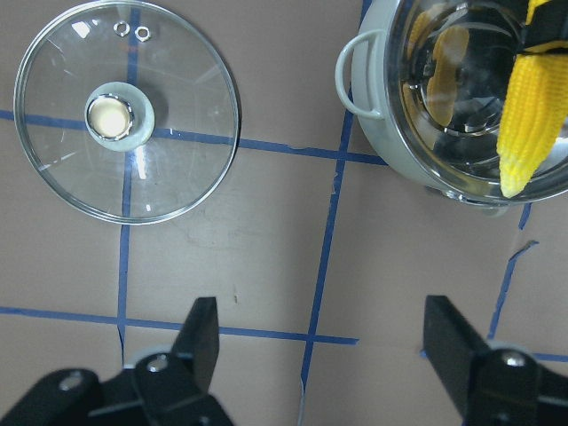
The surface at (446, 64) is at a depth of 42.4 cm.
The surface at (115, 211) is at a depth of 47.9 cm.
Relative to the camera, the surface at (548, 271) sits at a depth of 53.1 cm.
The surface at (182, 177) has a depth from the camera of 47.4 cm.
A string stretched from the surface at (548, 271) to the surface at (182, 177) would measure 47.2 cm.
